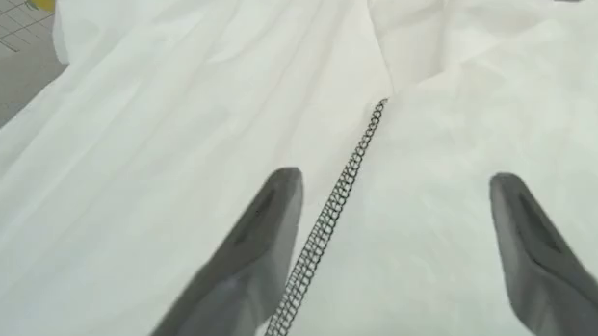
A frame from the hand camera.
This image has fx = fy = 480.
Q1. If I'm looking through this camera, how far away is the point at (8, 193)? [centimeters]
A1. 31.6 centimetres.

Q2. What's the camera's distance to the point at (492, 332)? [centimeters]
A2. 14.5 centimetres.

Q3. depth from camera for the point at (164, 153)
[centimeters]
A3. 26.5 centimetres.

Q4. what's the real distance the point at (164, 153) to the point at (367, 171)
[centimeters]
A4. 12.3 centimetres.

